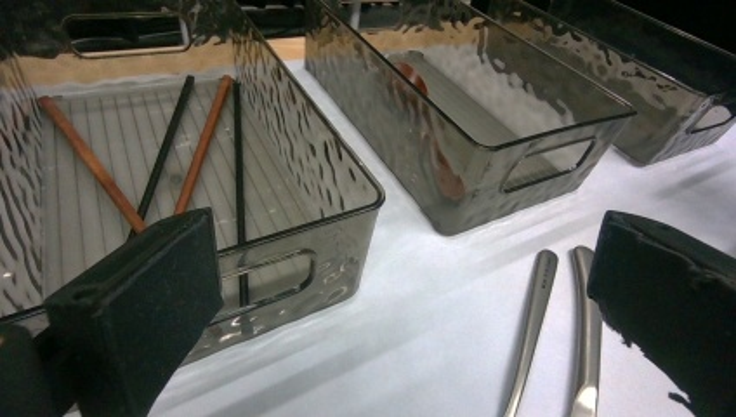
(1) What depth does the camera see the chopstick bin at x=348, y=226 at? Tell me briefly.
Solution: Roughly 161 millimetres from the viewpoint.
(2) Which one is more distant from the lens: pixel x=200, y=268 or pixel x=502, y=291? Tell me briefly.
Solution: Pixel x=502, y=291.
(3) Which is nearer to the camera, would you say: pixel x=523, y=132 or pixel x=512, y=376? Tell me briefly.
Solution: Looks like pixel x=512, y=376.
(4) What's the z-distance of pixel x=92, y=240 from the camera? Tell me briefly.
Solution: Approximately 215 millimetres.
